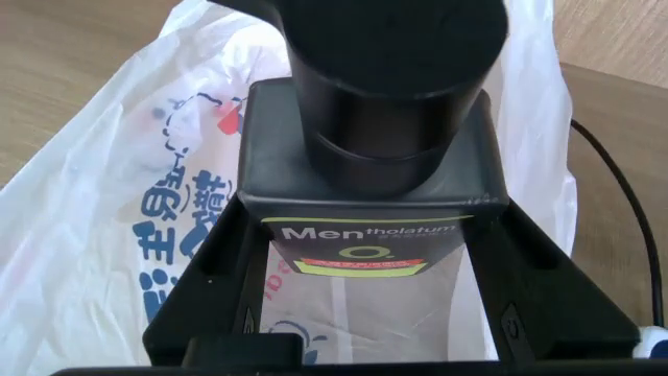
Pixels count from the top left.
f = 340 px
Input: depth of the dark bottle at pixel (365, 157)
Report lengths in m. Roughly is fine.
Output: 0.06 m
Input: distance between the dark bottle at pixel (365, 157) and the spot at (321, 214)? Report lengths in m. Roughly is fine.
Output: 0.03 m
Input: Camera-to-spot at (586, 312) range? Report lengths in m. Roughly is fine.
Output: 0.07 m
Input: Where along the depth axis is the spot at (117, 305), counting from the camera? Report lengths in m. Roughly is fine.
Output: 0.15 m
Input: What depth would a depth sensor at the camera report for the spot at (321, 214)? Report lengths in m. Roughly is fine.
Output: 0.08 m
